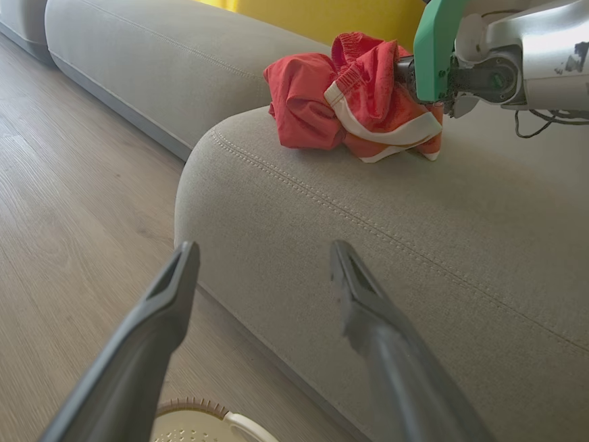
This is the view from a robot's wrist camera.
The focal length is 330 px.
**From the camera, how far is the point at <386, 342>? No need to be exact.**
3 in

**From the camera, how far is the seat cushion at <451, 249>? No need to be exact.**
13 in

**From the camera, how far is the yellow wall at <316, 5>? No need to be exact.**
44 in

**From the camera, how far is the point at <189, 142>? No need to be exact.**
33 in

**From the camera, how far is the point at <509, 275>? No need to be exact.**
12 in

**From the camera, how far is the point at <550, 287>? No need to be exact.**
12 in

